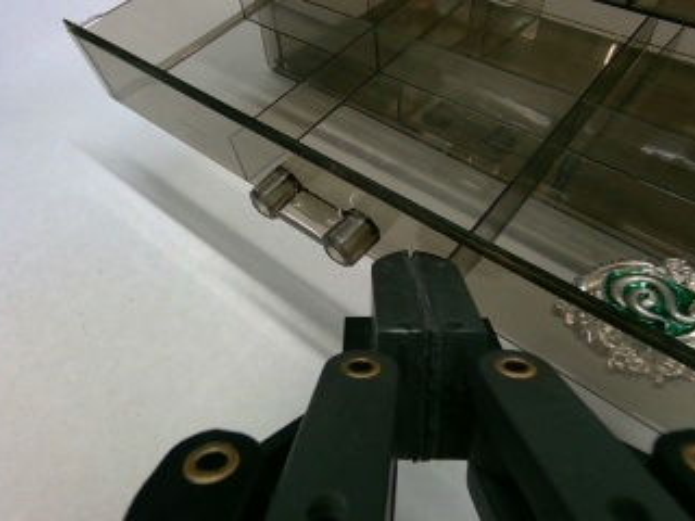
**Can you tell if pixel (398, 107) is closer to the camera than pixel (646, 363)? Return a boolean.**
False

**Which object has the greater depth, pixel (333, 322) or pixel (205, 205)? Reply in plain English.**
Between pixel (333, 322) and pixel (205, 205), the greater distance from the camera belongs to pixel (205, 205).

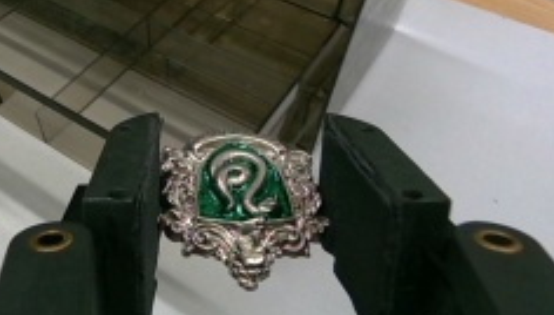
**Can you tell if pixel (83, 22) is closer to the camera than pixel (404, 264)? Return a boolean.**
False

**Which object has the greater depth, pixel (181, 189) or pixel (390, 38)? Reply in plain English.**
Between pixel (181, 189) and pixel (390, 38), the greater distance from the camera belongs to pixel (390, 38).

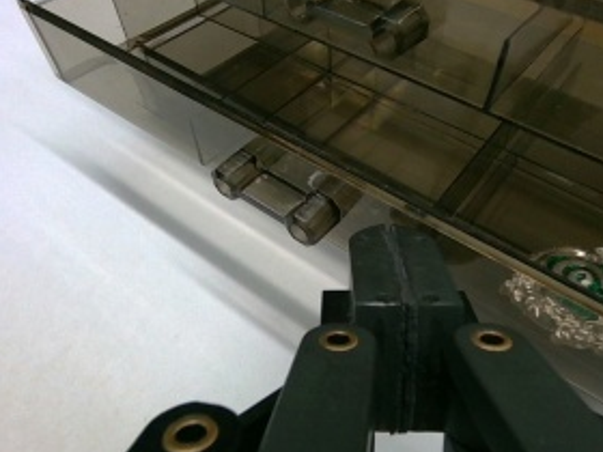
**Can you tell if pixel (151, 407) is closer to the camera than pixel (175, 24)? Return a boolean.**
True

**Which object has the greater depth, pixel (24, 328) or pixel (209, 190)? Reply in plain English.**
Between pixel (24, 328) and pixel (209, 190), the greater distance from the camera belongs to pixel (209, 190).

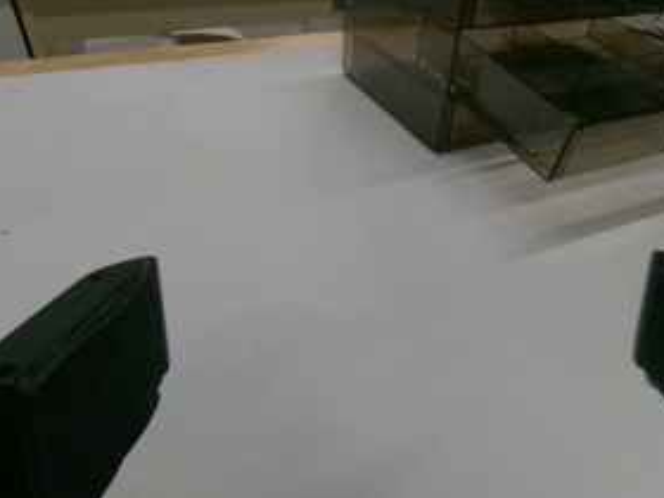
**Can you tell if pixel (359, 169) is closer to the camera than pixel (112, 247)? Return a boolean.**
False

**Which object has the greater depth, pixel (3, 228) or pixel (449, 347)? Reply in plain English.**
Between pixel (3, 228) and pixel (449, 347), the greater distance from the camera belongs to pixel (3, 228).

